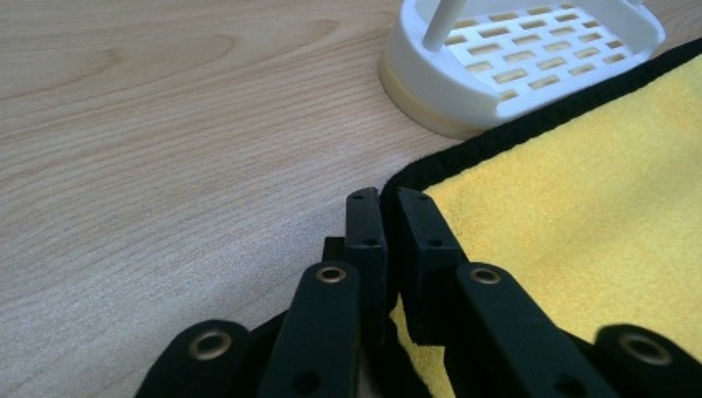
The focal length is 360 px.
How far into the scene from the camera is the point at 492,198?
13.0 centimetres

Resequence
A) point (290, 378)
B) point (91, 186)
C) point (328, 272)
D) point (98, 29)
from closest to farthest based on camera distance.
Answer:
point (290, 378) → point (328, 272) → point (91, 186) → point (98, 29)

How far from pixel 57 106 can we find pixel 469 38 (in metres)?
0.165

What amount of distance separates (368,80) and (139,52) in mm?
89

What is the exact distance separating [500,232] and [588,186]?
0.174 feet

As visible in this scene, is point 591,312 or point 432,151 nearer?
point 591,312

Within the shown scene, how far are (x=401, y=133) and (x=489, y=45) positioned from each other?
0.070 m

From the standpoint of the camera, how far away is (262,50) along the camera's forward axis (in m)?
0.149

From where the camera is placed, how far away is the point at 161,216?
0.103m

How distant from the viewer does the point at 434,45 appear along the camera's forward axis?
5.07 inches

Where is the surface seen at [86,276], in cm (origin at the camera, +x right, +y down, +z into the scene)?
(-6.8, 2.0, 9.1)

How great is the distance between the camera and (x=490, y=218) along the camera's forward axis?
12.5 centimetres

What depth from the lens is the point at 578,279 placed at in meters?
0.122

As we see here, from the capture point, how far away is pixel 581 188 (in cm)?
14.4

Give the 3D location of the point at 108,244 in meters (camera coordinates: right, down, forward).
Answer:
(-0.065, 0.012, 0.096)

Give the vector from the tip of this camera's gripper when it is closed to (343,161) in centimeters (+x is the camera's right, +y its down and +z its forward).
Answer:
(-1.2, -2.1, 1.5)

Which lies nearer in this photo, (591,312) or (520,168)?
(591,312)

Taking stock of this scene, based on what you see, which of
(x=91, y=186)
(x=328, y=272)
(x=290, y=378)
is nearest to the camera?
(x=290, y=378)

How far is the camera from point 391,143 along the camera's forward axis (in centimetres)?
13.9

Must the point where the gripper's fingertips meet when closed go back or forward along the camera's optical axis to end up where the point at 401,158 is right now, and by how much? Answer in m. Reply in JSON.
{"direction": "forward", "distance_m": 0.022}

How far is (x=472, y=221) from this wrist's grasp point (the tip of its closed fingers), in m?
0.029

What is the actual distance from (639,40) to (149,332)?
263mm

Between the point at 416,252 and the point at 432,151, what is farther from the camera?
the point at 432,151

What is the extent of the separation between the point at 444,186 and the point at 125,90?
0.371 feet

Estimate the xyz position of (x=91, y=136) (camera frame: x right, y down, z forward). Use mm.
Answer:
(-81, -20, 111)

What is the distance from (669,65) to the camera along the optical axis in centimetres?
20.6

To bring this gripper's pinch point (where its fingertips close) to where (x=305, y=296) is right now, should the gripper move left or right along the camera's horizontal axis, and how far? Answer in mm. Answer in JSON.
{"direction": "left", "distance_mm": 18}
